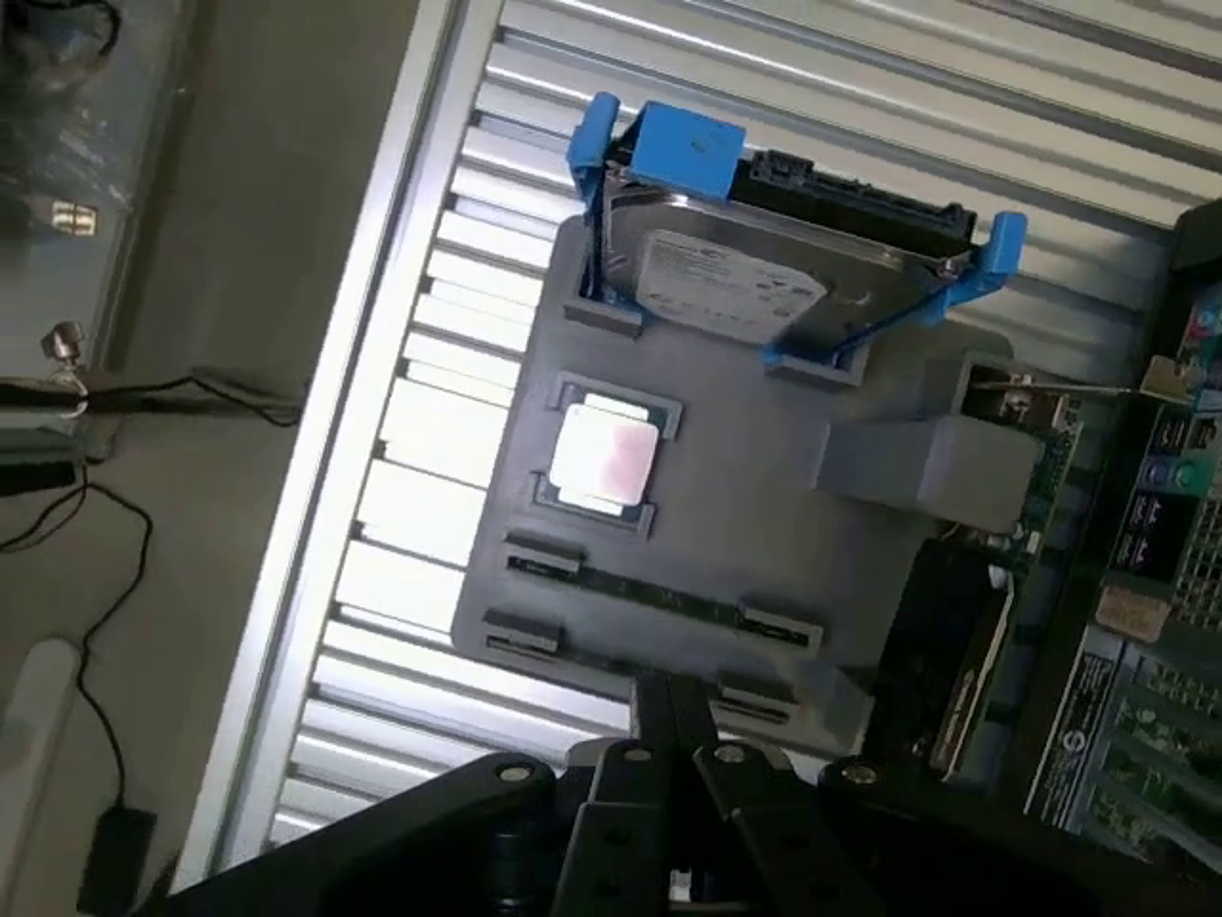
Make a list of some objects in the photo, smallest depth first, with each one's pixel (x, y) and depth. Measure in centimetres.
1. gray plastic block: [959, 469], 20.8 cm
2. gray plastic block: [751, 581], 34.6 cm
3. black power adapter: [121, 843], 122.4 cm

